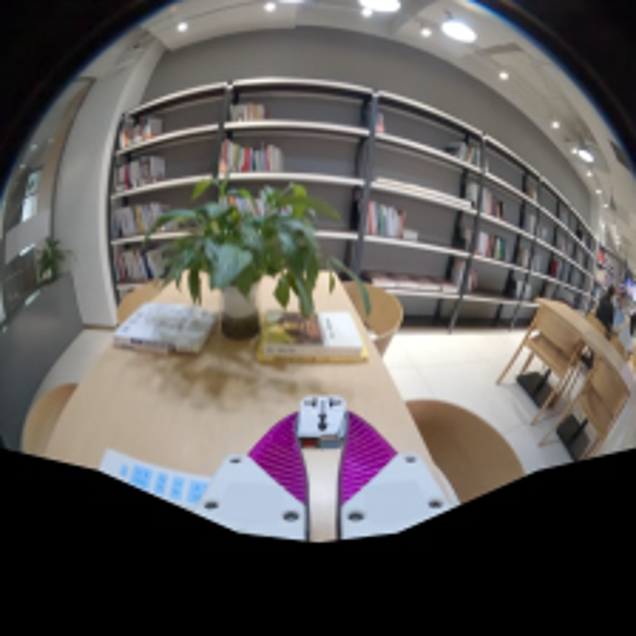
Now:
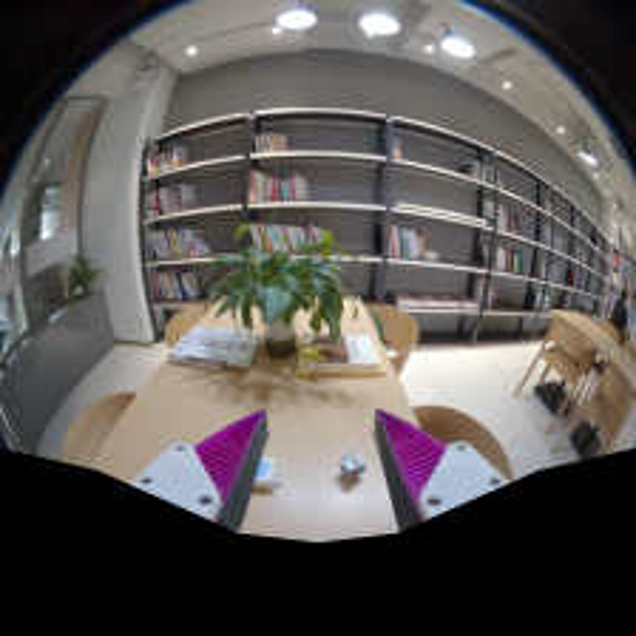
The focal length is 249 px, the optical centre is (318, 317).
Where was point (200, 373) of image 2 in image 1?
[145, 358]
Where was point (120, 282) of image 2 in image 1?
[87, 262]
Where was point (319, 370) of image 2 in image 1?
[286, 354]
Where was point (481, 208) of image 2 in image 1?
[464, 191]
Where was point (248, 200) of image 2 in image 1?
[218, 171]
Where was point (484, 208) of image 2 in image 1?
[467, 191]
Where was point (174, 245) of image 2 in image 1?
[140, 220]
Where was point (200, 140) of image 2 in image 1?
[176, 112]
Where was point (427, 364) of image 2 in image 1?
[404, 349]
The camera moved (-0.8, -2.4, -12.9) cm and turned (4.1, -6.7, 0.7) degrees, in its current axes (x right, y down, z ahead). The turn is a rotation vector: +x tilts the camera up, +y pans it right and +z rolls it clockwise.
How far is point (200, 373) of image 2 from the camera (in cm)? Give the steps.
Match in image 1: (145, 358)
Lens distortion: too large to triangulate
Depth by eye ≈ 60.6 cm
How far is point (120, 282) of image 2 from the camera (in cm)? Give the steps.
Match in image 1: (87, 262)
Lens distortion: too large to triangulate
Depth by eye ≈ 180.5 cm
